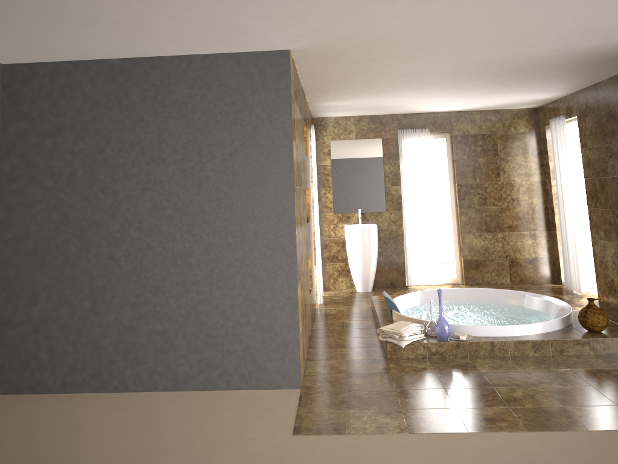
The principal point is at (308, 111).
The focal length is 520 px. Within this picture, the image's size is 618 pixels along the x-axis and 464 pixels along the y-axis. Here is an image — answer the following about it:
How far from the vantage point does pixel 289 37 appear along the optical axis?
3797mm

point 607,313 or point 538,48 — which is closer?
point 538,48

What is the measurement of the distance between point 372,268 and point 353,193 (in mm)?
1105

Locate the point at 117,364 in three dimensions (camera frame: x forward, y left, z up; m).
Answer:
(3.82, 1.40, -1.85)

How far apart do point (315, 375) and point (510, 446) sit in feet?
5.23

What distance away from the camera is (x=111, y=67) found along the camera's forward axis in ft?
13.7

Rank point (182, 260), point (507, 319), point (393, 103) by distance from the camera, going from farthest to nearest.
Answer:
point (393, 103) > point (507, 319) > point (182, 260)

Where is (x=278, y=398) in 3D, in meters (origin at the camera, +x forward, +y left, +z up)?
(3.57, 0.21, -1.96)

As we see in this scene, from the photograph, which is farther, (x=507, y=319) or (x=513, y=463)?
(x=507, y=319)

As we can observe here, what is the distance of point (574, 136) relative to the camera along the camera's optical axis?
7305mm

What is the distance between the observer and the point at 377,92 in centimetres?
607

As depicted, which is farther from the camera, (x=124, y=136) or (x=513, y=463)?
(x=124, y=136)

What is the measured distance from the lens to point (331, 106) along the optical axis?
6.88 m

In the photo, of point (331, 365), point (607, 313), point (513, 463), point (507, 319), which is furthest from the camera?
point (607, 313)

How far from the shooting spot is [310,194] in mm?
6215

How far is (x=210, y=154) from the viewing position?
402cm

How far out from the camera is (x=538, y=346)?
4257mm

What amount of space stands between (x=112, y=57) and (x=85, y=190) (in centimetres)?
106

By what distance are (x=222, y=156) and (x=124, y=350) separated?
1.58 metres

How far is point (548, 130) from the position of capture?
747cm

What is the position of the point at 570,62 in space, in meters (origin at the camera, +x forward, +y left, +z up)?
(4.91, -2.46, 0.46)

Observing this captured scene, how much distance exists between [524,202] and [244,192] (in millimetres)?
5115

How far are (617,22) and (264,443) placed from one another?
3592mm
